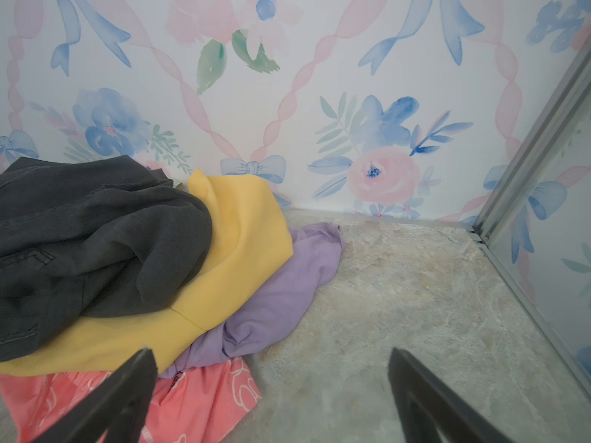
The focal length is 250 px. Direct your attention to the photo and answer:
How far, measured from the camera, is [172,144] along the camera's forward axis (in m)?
0.501

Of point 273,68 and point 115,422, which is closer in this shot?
point 115,422

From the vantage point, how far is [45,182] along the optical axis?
0.258m

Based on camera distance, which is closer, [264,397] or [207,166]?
[264,397]

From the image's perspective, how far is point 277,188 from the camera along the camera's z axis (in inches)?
21.88

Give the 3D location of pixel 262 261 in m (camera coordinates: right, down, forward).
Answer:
(-0.043, 0.047, 0.312)

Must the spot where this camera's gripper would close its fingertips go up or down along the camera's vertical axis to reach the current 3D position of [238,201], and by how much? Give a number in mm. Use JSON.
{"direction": "up", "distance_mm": 75}

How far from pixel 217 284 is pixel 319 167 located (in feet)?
1.128

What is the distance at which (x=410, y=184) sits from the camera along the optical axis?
543 millimetres

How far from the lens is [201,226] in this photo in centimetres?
25.9

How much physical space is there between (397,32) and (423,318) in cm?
40.4

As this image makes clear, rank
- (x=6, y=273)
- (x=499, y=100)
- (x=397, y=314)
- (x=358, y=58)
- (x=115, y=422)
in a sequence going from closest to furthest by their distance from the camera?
1. (x=115, y=422)
2. (x=6, y=273)
3. (x=397, y=314)
4. (x=358, y=58)
5. (x=499, y=100)

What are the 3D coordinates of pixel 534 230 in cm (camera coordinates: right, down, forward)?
(42.4, 1.4, 48.9)

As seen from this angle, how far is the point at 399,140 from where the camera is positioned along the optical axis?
490 mm

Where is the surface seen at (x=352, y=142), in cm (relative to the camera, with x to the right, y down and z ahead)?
(10.6, -14.4, 49.4)

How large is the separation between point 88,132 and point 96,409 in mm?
621

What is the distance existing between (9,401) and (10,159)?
58.3 centimetres

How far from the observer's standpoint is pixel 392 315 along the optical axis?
379 millimetres

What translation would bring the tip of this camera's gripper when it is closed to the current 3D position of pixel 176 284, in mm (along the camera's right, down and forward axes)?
(-109, 8, 142)

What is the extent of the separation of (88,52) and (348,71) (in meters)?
0.456

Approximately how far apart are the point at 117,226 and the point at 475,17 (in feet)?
1.782

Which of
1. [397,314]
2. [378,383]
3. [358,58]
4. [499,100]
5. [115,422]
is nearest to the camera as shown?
[115,422]

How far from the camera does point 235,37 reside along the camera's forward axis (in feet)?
1.309

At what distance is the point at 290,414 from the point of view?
0.274 m

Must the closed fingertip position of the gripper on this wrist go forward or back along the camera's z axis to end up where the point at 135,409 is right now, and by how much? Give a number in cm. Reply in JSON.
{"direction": "back", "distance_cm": 1.8}

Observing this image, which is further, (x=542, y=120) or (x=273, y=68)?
(x=542, y=120)

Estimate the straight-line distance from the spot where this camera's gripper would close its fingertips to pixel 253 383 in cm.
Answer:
22.2
